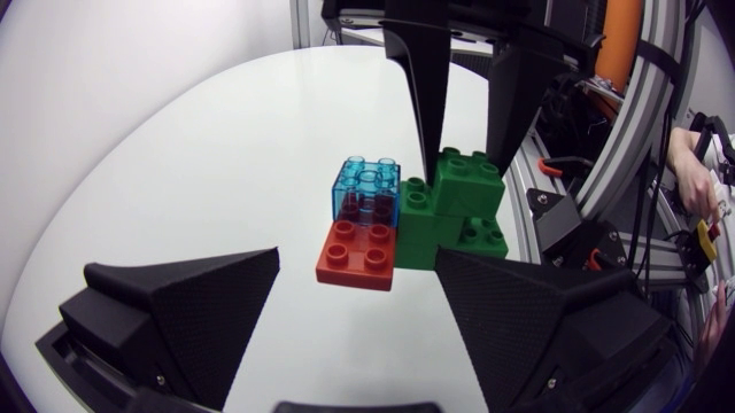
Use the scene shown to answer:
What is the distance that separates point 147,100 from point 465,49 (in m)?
1.251

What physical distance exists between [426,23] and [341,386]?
25.2cm

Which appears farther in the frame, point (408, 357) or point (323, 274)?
point (408, 357)

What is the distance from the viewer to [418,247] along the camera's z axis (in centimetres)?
12.6

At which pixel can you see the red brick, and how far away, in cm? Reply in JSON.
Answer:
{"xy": [358, 252], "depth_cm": 10.6}

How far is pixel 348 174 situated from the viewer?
126mm

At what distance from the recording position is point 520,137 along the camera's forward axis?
107mm

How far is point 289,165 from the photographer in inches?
14.94

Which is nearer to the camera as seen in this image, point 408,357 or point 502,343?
point 502,343

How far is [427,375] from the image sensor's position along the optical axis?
173 mm

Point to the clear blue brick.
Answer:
[368,188]

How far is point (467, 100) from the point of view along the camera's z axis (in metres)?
0.558

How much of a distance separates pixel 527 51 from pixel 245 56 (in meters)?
1.128

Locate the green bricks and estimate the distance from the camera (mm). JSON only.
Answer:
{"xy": [453, 207], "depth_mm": 111}

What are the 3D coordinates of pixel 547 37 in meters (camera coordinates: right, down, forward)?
(0.097, -0.075, 0.088)

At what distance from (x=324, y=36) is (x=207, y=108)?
107.9 cm

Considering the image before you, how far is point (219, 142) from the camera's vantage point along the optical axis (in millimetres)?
433

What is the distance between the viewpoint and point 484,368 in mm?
63

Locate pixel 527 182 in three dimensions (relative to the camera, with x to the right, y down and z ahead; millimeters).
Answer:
(226, -5, 289)

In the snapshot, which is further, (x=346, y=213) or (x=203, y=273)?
(x=346, y=213)
